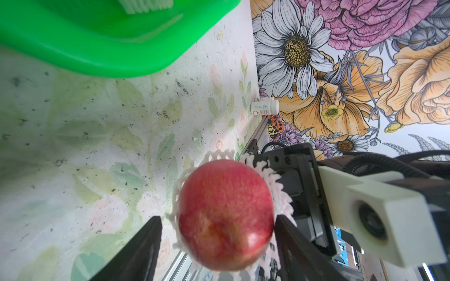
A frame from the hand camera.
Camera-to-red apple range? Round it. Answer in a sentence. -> The red apple sits about 3 inches away.
